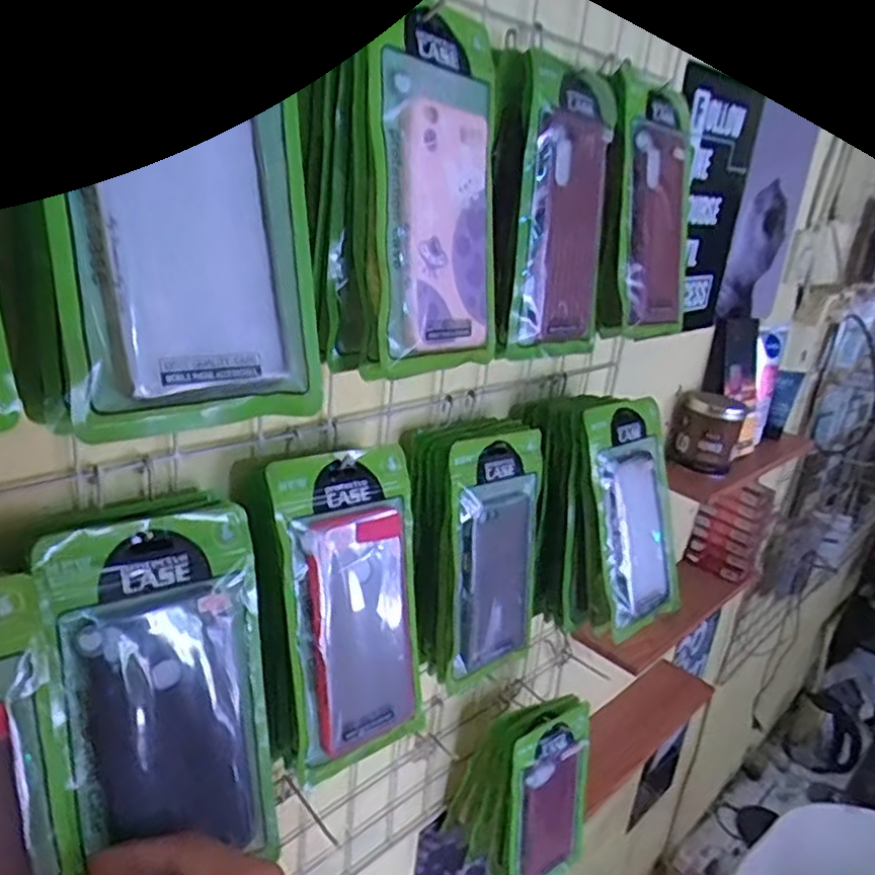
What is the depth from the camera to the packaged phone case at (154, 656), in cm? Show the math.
Edges: (138, 501), (166, 836)
True span across the view ≈ 18.1 cm
Apparent span = √((166 − 138)² + (836 − 501)²) = 336 px
Focal length ≈ 710 px
Distance = focal length × true span / apparent span = 710 × 18.1 / 336 = 38.2 cm
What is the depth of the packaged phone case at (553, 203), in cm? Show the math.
Edges: (542, 49), (530, 358)
True span across the view ≈ 23.0 cm
Apparent span = √((542 − 530)² + (358 − 49)²) = 309 px
Distance = focal length × true span / apparent span = 710 × 23.0 / 309 = 52.8 cm
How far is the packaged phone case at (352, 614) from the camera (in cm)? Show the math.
Edges: (326, 452), (343, 769)
True span across the view ≈ 21.6 cm
Apparent span = √((343 − 326)² + (769 − 452)²) = 317 px
Distance = focal length × true span / apparent span = 710 × 21.6 / 317 = 48.4 cm
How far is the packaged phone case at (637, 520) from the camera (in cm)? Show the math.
Edges: (620, 399), (640, 630)
True span across the view ≈ 21.6 cm
Apparent span = √((640 − 620)² + (630 − 399)²) = 232 px
Distance = focal length × true span / apparent span = 710 × 21.6 / 232 = 66.1 cm
